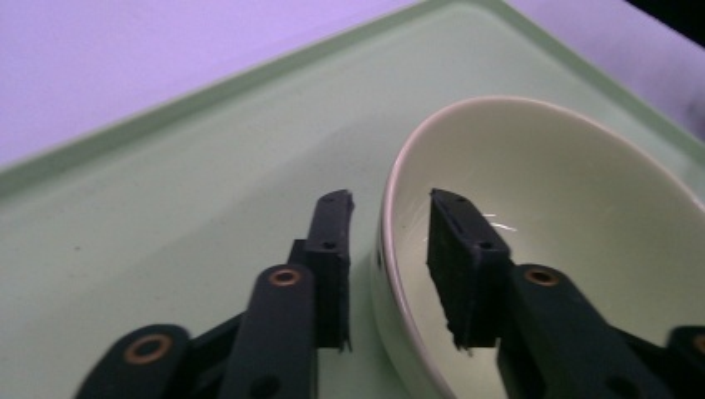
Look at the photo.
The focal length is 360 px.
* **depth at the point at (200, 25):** 201 mm
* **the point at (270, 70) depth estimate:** 184 mm
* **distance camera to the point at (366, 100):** 202 mm
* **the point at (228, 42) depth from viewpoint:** 200 mm
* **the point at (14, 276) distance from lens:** 116 mm
